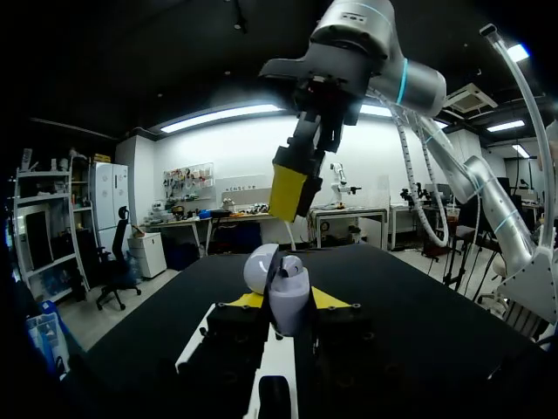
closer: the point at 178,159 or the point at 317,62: The point at 317,62.
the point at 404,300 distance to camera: 0.29 meters.
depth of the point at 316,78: 0.11 meters.
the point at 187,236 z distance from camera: 2.92 meters.
